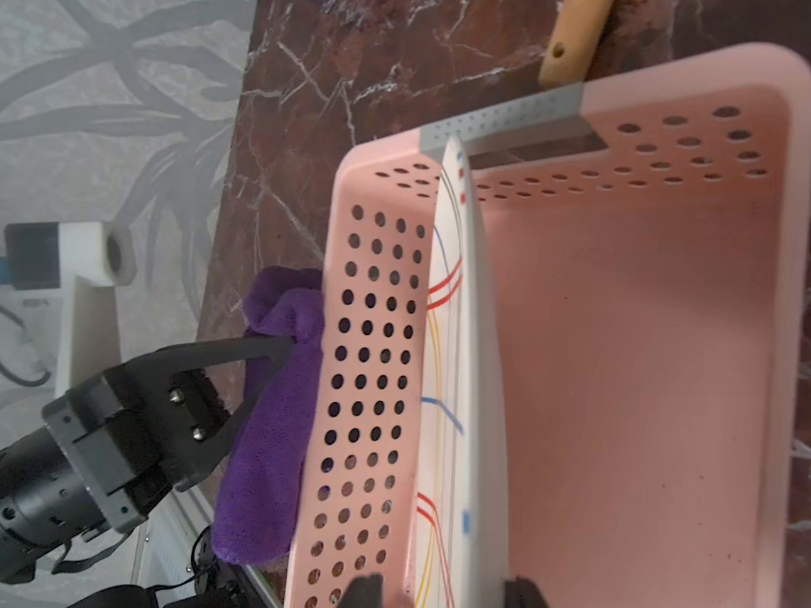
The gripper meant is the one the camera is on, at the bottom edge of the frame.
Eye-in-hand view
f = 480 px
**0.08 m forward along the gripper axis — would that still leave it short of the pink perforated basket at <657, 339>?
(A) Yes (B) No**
A

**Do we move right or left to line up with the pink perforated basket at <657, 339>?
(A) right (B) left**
A

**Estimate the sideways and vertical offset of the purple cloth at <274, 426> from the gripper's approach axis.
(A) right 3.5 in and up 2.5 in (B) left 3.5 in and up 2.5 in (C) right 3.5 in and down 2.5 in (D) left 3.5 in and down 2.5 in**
D

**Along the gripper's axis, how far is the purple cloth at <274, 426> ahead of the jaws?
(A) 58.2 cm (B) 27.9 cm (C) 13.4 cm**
C

